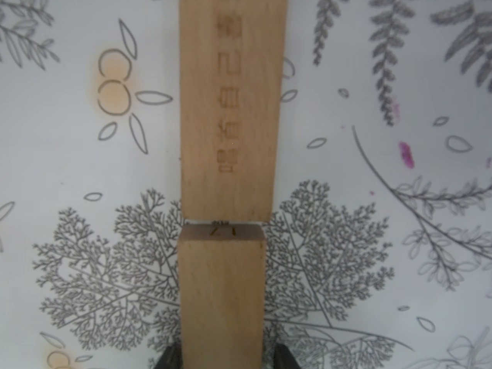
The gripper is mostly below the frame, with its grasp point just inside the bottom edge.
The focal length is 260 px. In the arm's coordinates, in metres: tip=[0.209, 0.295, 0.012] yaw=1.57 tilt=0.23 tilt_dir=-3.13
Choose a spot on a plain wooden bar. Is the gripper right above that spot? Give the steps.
Plain wooden bar: pixel (220, 252)
Going straight down, the gripper lands at: (224, 359)
Error right in the picture ≈ -0.001 m
Error up in the picture ≈ 0.044 m
Picture right, in the arm's axes = (cos(yaw), sin(yaw)) = (cos(1.57), sin(1.57)) = (0.001, 1.000)
Picture up, in the arm's axes = (-sin(yaw), cos(yaw)) = (-1.000, 0.001)
Move = error right · picture right + error up · picture up = -0.001 · (0.001, 1.000) + 0.044 · (-1.000, 0.001) = (-0.044, -0.001) m
New position = tip + move = (0.209, 0.295) + (-0.044, -0.001) = (0.165, 0.294) m
Distance to move = √((-0.044)² + (-0.001)²) = 0.044 m
Lined up (within 0.02 m)? 0.044 ≥ 0.02, so no
